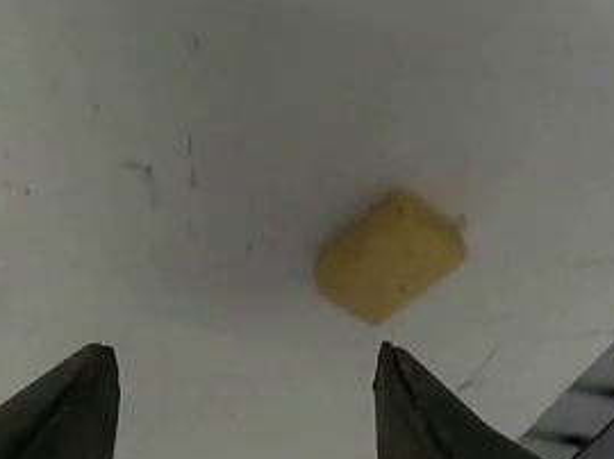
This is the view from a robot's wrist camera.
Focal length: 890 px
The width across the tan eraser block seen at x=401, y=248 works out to 3 cm.
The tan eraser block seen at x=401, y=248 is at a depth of 22 cm.
